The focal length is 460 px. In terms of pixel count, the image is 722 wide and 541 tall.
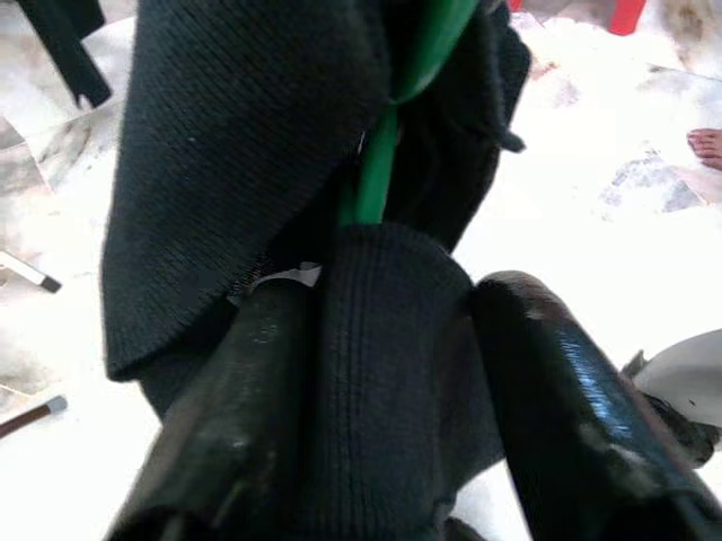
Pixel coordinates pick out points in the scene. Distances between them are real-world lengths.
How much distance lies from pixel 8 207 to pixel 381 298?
1.18 meters

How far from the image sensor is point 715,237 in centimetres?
87.1

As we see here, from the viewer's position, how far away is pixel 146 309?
8.9 cm

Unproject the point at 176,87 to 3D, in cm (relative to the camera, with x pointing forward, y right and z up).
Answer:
(6.8, -2.8, 2.8)

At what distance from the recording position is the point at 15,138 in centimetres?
102.4

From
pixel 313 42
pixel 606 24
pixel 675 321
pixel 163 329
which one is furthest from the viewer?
pixel 606 24

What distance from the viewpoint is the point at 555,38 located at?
1.09 meters

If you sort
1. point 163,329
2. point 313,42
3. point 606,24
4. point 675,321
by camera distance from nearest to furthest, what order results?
point 313,42, point 163,329, point 675,321, point 606,24

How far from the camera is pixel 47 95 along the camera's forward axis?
3.497ft

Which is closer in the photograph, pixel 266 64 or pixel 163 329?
pixel 266 64

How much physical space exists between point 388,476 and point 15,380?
3.300ft

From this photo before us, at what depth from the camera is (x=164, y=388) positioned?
98 millimetres

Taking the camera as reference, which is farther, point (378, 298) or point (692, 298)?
point (692, 298)

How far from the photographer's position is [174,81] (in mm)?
67

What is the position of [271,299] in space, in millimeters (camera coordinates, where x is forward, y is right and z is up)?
(77, -16, -4)

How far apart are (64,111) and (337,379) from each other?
1.26 meters

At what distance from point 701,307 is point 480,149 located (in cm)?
92.8

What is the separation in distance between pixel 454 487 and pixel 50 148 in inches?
47.66

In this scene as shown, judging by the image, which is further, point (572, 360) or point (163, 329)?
point (163, 329)

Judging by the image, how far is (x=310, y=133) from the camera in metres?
0.07

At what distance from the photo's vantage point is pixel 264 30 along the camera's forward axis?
6.1 cm

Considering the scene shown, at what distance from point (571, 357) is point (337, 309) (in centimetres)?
3.7

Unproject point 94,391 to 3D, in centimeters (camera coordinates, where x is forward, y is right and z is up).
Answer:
(81.3, -48.9, -21.4)
